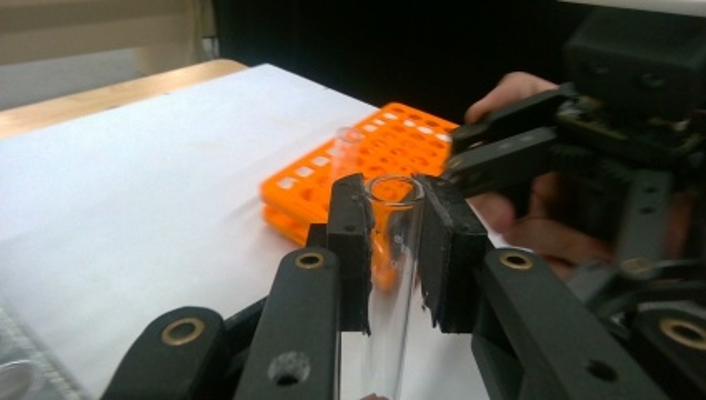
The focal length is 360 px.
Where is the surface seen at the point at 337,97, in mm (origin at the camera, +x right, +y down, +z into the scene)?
(-23, -156, 548)

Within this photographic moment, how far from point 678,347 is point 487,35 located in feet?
3.41

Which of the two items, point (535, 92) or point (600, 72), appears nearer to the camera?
point (600, 72)

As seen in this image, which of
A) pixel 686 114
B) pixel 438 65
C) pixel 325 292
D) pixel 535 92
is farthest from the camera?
pixel 438 65

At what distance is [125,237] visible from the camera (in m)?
0.28

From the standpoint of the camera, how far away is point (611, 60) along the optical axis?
12.0 centimetres

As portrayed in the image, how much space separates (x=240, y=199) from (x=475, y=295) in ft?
0.94

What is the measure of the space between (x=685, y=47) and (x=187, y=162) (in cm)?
37.2

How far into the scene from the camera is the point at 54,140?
0.36 m

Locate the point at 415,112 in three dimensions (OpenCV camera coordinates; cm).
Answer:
(7.5, -10.4, 43.0)

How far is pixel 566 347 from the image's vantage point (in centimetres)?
5.2

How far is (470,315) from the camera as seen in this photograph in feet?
0.28

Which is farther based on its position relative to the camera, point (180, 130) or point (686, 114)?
point (180, 130)

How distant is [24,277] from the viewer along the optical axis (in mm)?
240

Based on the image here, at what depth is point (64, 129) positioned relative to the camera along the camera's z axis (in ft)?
1.24

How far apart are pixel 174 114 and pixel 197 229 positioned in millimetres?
210

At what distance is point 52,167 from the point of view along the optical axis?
32.9cm

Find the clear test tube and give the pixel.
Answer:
(392, 250)
